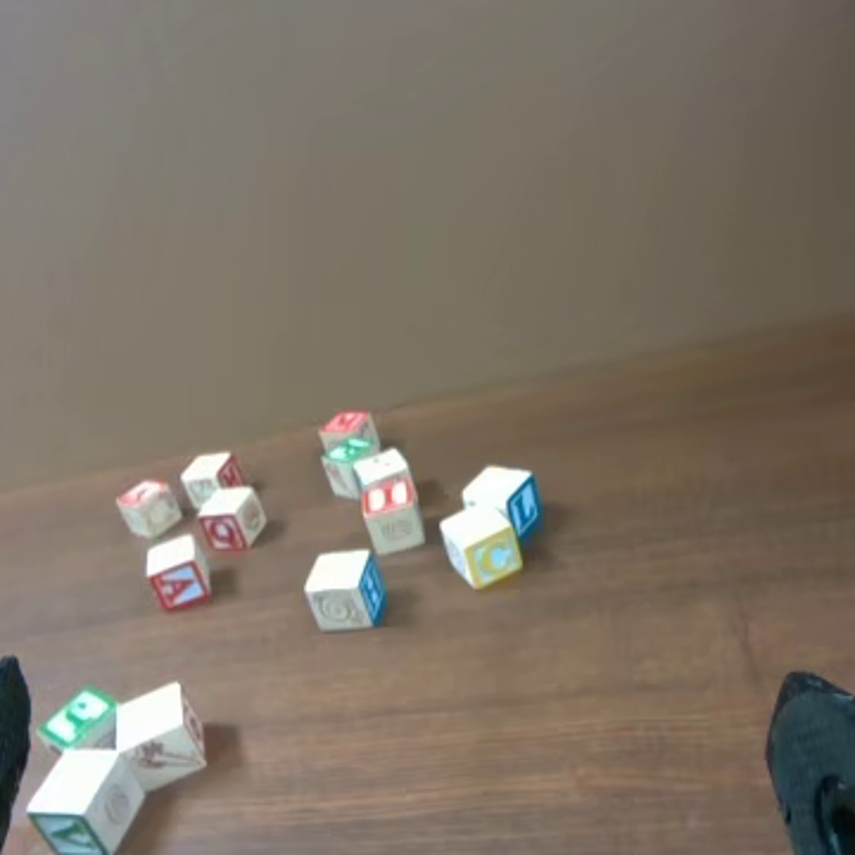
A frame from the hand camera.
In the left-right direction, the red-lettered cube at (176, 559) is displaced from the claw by thirteen centimetres to the left.
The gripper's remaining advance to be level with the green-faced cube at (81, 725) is nineteen centimetres.
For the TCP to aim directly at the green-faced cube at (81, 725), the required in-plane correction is fifteen centimetres to the left and twenty centimetres down.
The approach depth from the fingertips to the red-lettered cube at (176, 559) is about thirty-one centimetres.
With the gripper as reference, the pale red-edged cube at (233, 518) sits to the left.
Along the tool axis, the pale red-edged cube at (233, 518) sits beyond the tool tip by thirty-six centimetres.
